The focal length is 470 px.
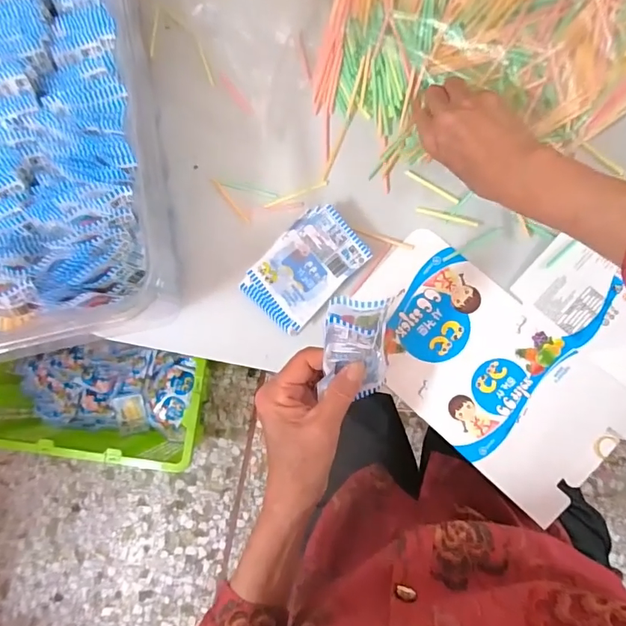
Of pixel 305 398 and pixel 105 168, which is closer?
pixel 305 398

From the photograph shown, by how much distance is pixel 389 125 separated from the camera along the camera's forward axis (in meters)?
0.473

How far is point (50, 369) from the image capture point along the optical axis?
103.7 centimetres

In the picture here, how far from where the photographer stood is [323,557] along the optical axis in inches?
18.55

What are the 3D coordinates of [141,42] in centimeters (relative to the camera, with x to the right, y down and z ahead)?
(-18.7, -29.6, 52.7)

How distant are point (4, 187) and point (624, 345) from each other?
1.846 ft

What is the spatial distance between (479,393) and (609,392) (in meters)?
0.108

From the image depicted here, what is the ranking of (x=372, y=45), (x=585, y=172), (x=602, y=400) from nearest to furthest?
(x=585, y=172) < (x=602, y=400) < (x=372, y=45)

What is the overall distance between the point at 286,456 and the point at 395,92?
358mm

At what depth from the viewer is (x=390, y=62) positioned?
46.4cm

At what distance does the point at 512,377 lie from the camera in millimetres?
417

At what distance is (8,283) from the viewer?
0.383m

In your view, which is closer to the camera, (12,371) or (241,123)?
(241,123)

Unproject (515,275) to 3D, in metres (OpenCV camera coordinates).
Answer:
(0.189, -0.034, 0.434)

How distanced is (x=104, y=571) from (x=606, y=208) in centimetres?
119.4

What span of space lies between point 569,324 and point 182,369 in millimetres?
834

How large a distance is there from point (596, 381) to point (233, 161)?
1.321 ft

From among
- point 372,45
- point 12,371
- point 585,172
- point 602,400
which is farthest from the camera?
point 12,371

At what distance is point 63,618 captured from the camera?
3.420ft

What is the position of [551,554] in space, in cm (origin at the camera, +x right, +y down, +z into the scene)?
(18.7, 18.9, 35.9)

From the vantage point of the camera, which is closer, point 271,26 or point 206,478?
point 271,26

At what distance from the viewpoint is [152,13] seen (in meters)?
0.531

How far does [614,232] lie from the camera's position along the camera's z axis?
31.1cm
